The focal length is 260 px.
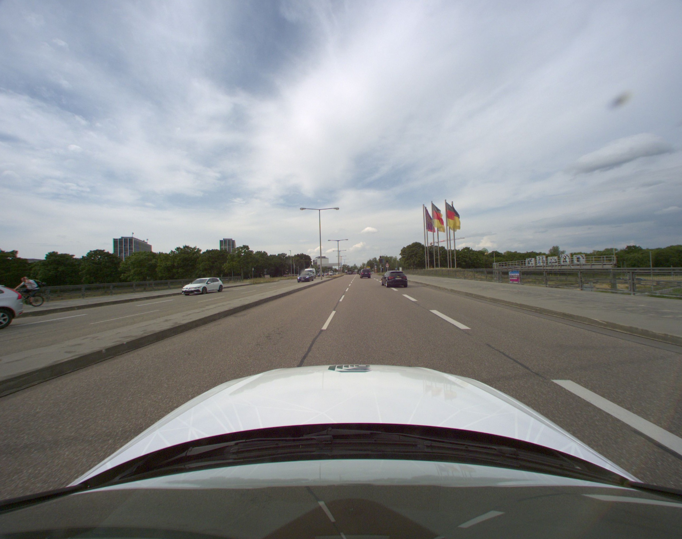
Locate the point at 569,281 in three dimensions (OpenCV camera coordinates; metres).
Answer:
(11.25, 0.68, 12.82)

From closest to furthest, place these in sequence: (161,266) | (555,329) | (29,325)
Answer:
(555,329)
(29,325)
(161,266)

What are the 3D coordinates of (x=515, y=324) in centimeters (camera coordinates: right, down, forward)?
(441, 145, 664)

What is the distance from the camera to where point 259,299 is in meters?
11.9

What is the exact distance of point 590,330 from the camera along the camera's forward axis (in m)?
5.85

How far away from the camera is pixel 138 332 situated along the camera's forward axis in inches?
215

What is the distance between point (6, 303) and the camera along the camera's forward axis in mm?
9429

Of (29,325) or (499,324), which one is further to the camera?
(29,325)

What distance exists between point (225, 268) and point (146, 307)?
203 ft

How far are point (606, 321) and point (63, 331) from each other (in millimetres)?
14970

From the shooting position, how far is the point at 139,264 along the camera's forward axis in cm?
7716

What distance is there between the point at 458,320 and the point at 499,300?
521cm

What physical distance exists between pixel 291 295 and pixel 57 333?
9.65 meters

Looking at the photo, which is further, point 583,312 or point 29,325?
point 29,325

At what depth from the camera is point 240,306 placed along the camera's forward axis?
969 cm

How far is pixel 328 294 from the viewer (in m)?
16.3

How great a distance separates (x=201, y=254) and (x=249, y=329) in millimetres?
82438

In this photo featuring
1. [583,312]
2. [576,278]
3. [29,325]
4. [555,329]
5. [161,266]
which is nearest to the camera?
[555,329]

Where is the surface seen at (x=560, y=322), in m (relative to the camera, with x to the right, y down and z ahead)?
(5.82, 1.44, 6.91)

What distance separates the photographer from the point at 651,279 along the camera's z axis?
9.21 meters

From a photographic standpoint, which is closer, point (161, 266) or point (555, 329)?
point (555, 329)

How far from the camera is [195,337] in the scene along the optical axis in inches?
228

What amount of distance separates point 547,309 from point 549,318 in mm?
1047
